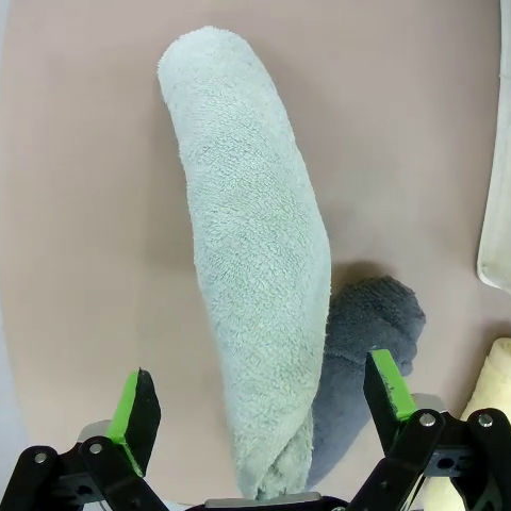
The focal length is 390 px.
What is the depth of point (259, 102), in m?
0.19
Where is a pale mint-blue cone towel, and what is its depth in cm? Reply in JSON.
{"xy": [260, 240], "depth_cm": 14.7}
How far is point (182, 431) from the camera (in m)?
0.36
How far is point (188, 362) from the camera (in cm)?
33.1
